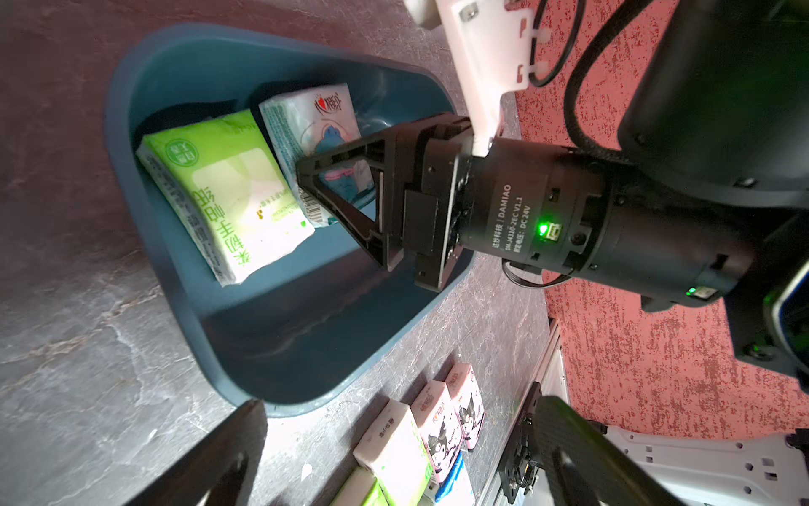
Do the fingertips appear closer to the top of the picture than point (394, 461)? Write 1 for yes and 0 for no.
1
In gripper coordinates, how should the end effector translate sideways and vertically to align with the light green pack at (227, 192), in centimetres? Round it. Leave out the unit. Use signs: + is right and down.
[-9, -5]
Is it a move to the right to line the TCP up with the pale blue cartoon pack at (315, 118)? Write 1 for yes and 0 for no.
0
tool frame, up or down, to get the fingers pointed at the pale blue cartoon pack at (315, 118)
up
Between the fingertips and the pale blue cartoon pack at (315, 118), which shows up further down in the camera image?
the fingertips
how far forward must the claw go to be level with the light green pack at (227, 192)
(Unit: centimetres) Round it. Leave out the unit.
8
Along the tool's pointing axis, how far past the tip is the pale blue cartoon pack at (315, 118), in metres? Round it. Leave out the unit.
0.11
